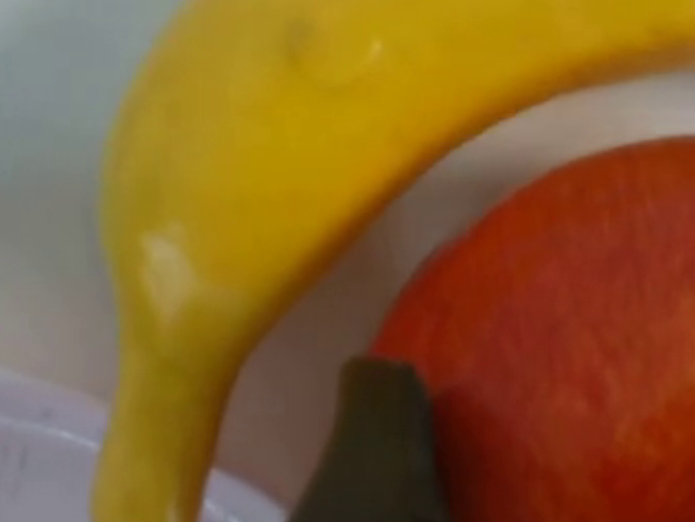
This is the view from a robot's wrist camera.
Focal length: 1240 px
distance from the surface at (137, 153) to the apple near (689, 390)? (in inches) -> 2.6 inches
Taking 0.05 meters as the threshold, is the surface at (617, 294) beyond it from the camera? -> Yes
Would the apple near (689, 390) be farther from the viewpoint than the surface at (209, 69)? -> No
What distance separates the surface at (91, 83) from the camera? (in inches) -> 6.9 inches
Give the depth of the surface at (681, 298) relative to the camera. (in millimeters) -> 105 millimeters
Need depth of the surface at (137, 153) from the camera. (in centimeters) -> 13.9 centimeters
